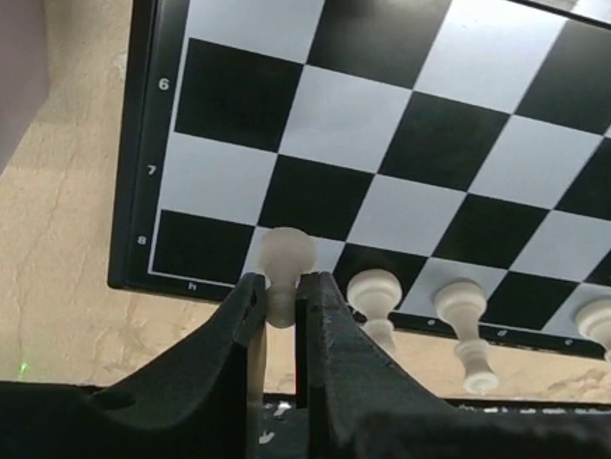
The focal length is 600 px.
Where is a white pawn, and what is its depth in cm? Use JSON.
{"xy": [461, 302], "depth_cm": 22.1}
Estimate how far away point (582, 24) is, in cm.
15.9
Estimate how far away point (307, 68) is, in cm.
16.5
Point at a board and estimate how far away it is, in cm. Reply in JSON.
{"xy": [523, 63], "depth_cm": 16.6}
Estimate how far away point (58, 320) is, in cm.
25.7
